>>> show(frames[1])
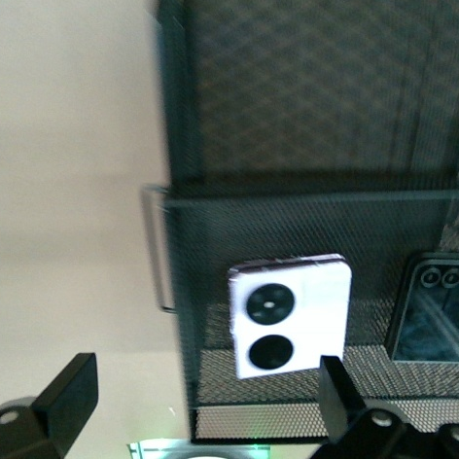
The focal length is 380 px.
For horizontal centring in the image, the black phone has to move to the left.
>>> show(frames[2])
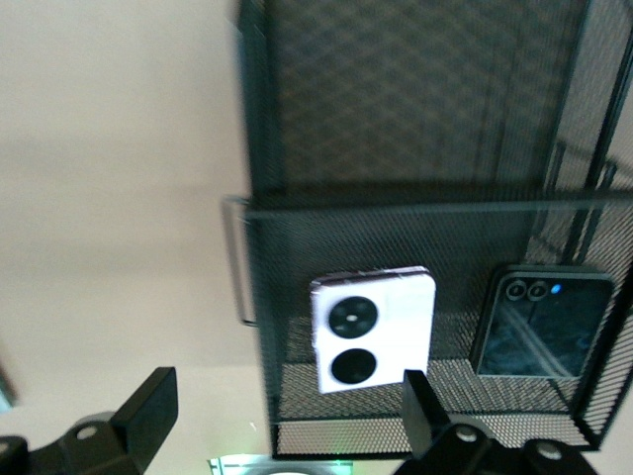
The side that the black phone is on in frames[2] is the right.
